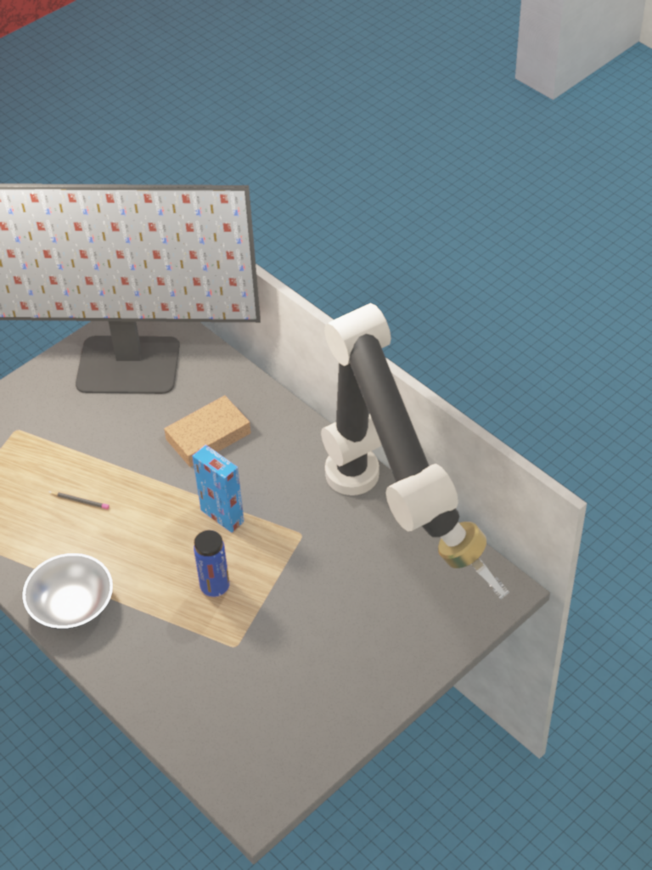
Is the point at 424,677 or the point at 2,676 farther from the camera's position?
the point at 2,676

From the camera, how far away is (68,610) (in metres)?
2.98

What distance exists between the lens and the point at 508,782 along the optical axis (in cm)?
350.6

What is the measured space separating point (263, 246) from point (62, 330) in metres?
0.68

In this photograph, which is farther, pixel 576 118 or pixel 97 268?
pixel 576 118

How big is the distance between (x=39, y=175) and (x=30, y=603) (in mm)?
2330

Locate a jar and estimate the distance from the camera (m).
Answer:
(211,563), 2.904 m

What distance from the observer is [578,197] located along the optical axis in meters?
4.80

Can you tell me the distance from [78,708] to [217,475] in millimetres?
984

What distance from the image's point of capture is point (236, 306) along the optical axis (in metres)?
3.24

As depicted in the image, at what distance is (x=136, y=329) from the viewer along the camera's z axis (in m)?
3.34

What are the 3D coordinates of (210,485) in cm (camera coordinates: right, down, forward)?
(-22.9, 10.1, 302.3)

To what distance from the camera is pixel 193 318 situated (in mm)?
3273

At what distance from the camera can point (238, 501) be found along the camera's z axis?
10.010ft

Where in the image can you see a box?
[218, 488]

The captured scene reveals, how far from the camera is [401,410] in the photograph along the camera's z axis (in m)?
2.69

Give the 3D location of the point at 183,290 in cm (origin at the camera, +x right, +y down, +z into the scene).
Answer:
(-30.1, -30.4, 321.1)

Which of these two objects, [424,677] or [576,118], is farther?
[576,118]

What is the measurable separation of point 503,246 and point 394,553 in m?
1.85
